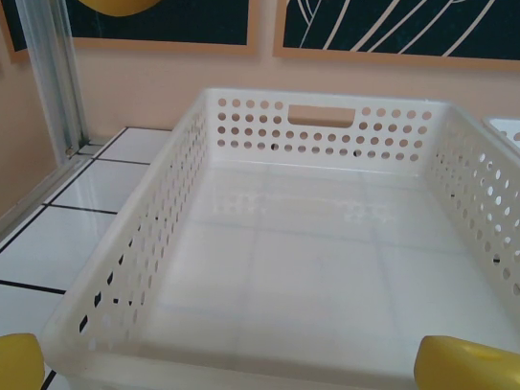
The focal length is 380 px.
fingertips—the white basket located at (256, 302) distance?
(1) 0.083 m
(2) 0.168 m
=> 2
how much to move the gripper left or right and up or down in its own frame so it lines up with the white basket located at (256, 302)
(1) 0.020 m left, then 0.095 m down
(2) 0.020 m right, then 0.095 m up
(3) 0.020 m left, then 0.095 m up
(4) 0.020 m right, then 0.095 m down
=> 4
